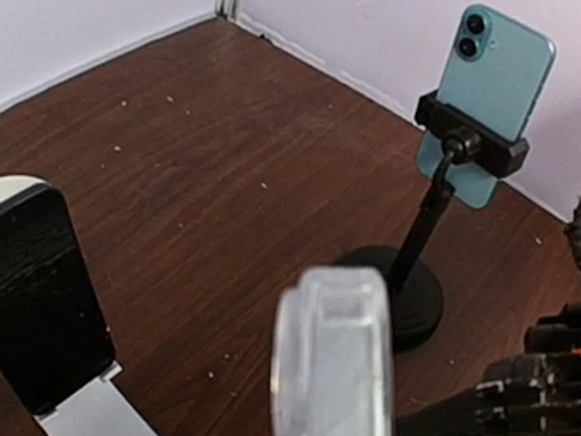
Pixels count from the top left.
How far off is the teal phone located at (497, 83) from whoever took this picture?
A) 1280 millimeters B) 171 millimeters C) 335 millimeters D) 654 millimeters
C)

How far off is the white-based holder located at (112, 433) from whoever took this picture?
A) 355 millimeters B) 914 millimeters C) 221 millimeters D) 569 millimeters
A)

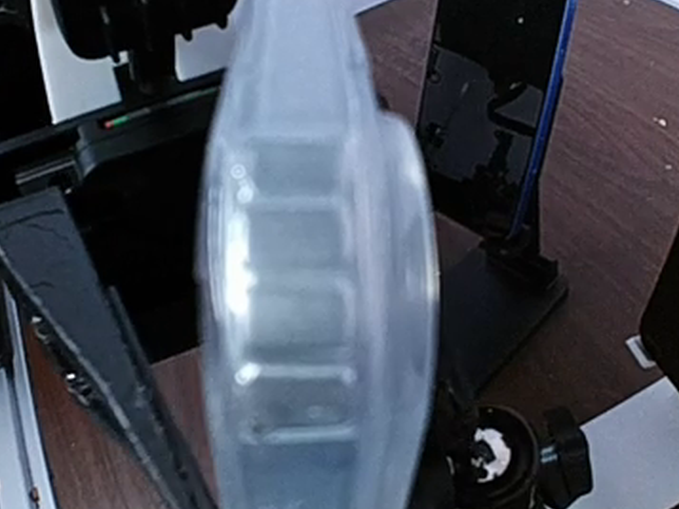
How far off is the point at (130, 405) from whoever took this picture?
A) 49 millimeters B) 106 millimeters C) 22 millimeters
B)

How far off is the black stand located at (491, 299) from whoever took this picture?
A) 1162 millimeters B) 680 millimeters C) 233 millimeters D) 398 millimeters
D)

